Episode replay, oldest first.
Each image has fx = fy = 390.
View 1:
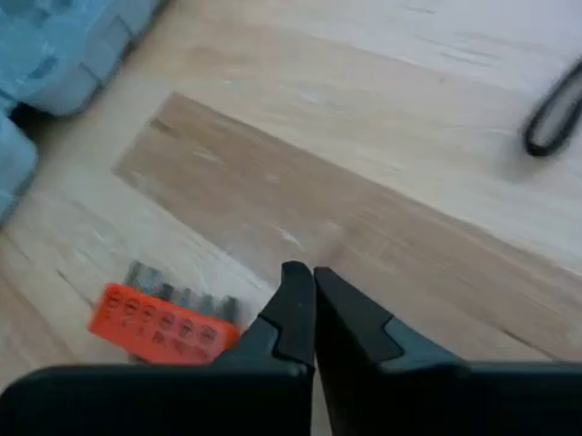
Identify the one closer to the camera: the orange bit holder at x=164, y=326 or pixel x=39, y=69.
orange bit holder at x=164, y=326
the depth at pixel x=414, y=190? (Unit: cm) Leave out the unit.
11.5
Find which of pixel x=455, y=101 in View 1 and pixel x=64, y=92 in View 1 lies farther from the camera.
pixel x=64, y=92 in View 1
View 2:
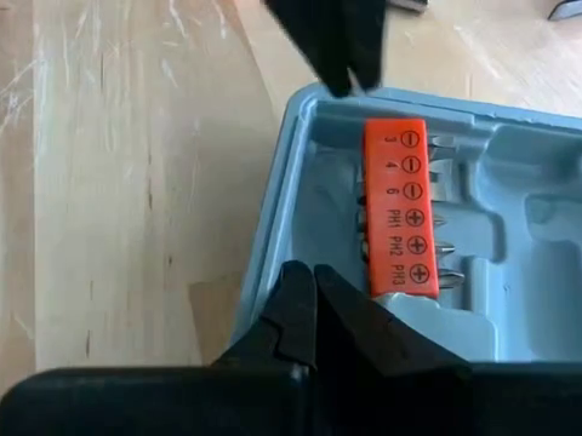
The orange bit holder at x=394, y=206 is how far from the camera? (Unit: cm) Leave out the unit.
11.7
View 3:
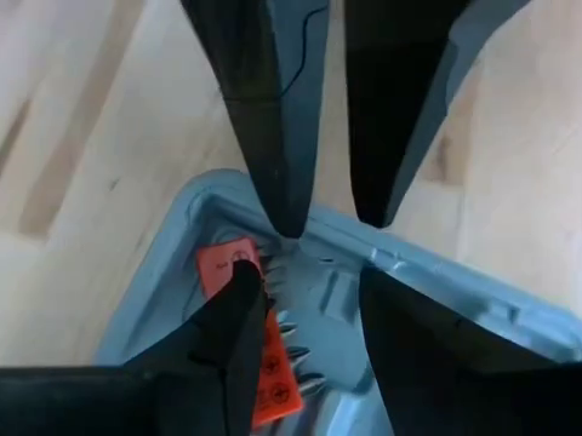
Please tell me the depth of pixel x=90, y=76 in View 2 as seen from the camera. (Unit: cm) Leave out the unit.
15.0
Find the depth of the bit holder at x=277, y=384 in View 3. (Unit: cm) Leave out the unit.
11.3
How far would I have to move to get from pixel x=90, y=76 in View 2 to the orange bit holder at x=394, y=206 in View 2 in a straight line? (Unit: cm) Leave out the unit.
12.5
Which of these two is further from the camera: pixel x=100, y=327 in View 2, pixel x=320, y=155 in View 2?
pixel x=320, y=155 in View 2
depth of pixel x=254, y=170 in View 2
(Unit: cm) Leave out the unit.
13.6
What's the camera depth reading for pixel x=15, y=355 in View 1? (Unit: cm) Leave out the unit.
14.0
